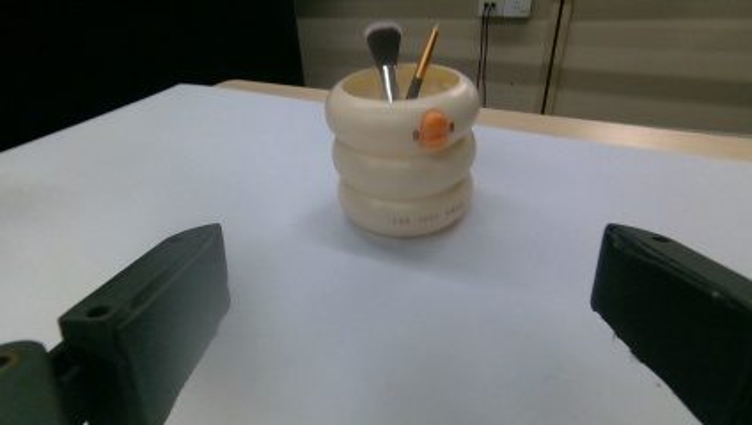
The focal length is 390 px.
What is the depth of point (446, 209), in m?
0.265
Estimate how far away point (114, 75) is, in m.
1.020
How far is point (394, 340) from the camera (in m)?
0.210
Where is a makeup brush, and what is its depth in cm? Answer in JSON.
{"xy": [385, 54], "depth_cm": 27.2}
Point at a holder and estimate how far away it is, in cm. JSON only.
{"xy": [403, 149], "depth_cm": 23.2}
